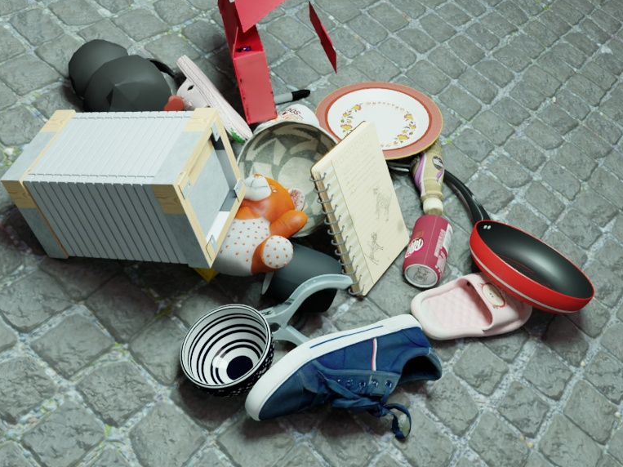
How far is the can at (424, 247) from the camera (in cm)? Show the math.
Opposite edges: (437, 215), (418, 288)
True size ≈ 12.0 cm
Size in the image = sqrt((437 - 418)^2 + (288 - 215)^2) = 75 px
Focal length ≈ 750 px
Distance from the camera = focal length * true size / size in the image = 750 * 12.0 / 75 = 120.0 cm
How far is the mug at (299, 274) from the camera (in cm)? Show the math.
Opposite edges: (335, 258), (300, 322)
True size ≈ 10.4 cm
Size in the image = sqrt((335 - 300)^2 + (322 - 258)^2) = 73 px
Distance from the camera = focal length * true size / size in the image = 750 * 10.4 / 73 = 106.8 cm
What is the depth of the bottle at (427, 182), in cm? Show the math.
Opposite edges: (435, 141), (434, 214)
True size ≈ 12.9 cm
Size in the image = sqrt((435 - 434)^2 + (214 - 141)^2) = 73 px
Distance from the camera = focal length * true size / size in the image = 750 * 12.9 / 73 = 132.5 cm
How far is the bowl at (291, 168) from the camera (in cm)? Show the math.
Opposite edges: (296, 121), (296, 237)
True size ≈ 18.2 cm
Size in the image = 237 - 121 = 116 px
Distance from the camera = focal length * true size / size in the image = 750 * 18.2 / 116 = 117.7 cm
